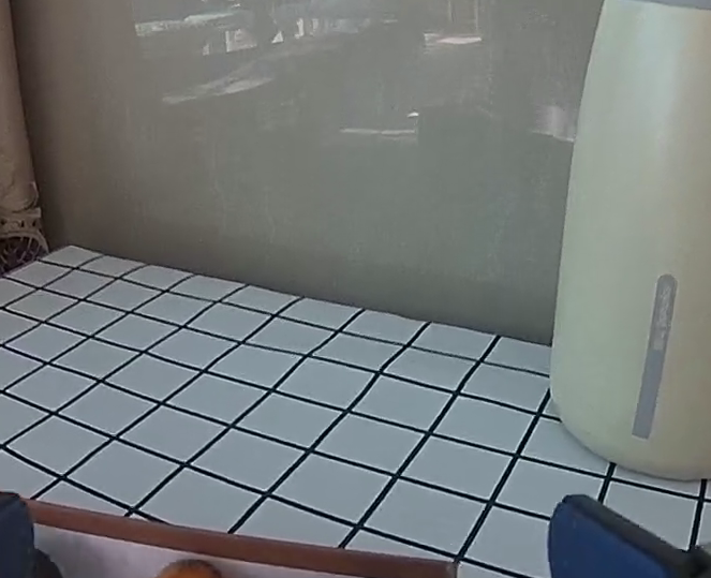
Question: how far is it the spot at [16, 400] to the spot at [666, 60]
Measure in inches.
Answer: 15.0 inches.

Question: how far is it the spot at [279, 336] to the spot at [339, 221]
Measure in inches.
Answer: 4.1 inches.

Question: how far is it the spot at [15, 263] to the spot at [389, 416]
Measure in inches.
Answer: 16.8 inches.

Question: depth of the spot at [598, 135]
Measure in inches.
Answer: 13.4 inches.

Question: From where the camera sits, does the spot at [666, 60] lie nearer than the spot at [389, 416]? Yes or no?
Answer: Yes.

